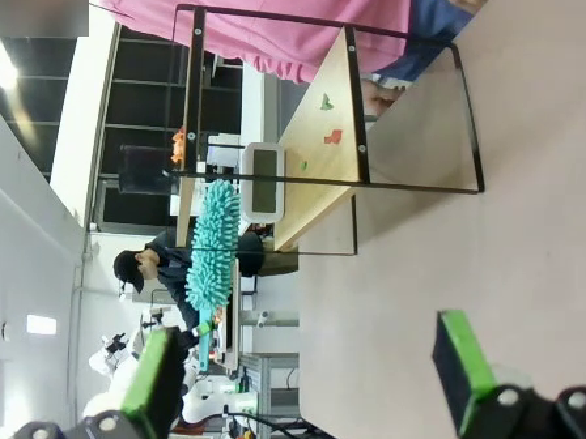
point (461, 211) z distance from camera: 23.4 inches.
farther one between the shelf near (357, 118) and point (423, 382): Point (423, 382).
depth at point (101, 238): 200.8 inches.
